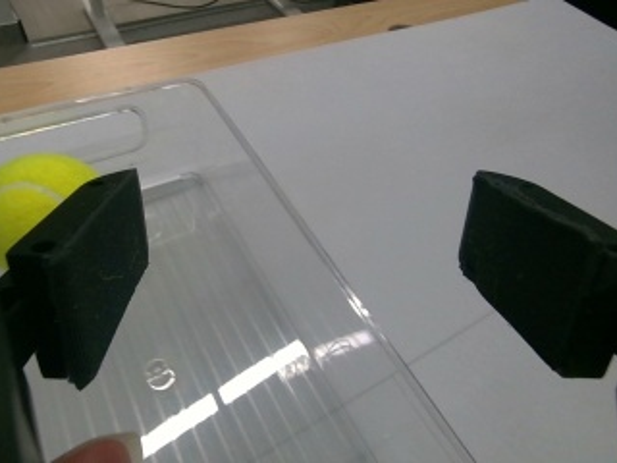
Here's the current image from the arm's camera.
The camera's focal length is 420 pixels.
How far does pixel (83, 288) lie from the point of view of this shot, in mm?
roughly 72 mm
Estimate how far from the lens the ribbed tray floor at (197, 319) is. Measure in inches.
roughly 8.9 in
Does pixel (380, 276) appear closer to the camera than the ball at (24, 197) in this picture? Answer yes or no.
no
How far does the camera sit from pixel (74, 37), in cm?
roughly 152.6 cm
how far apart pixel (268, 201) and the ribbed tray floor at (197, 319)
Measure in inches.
roughly 3.9 in
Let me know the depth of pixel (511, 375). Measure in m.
roughly 0.243 m
